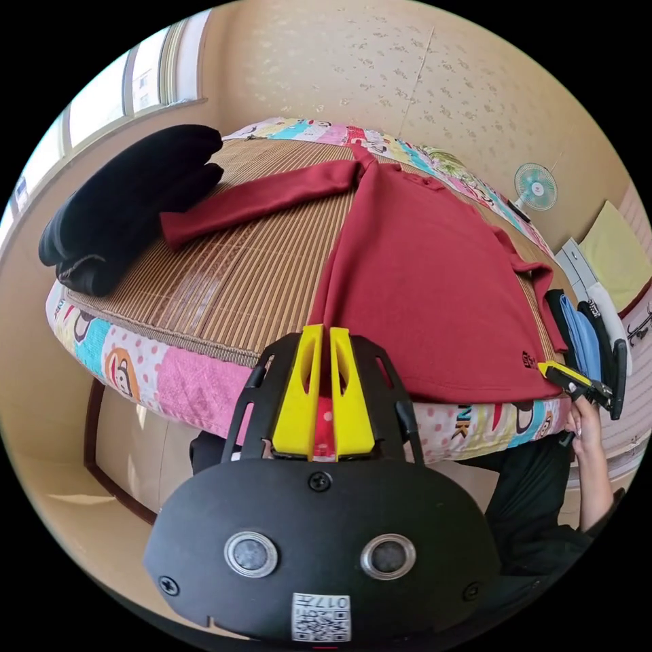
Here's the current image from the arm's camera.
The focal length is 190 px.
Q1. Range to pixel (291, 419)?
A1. 69 mm

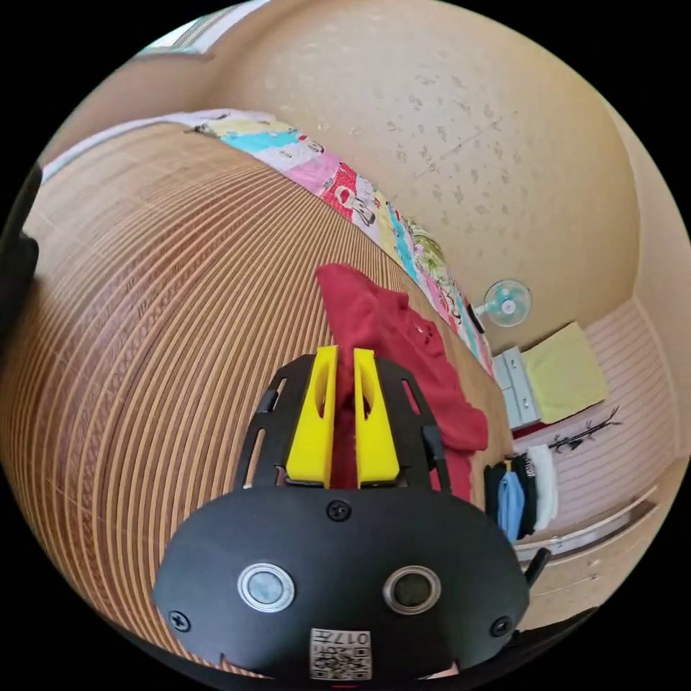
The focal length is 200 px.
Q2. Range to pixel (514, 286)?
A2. 1245 mm

